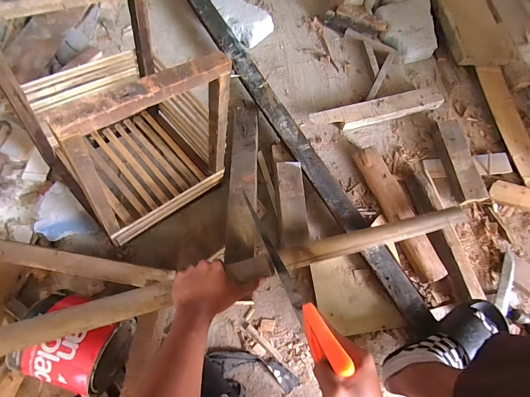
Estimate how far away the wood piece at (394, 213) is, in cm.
73.8
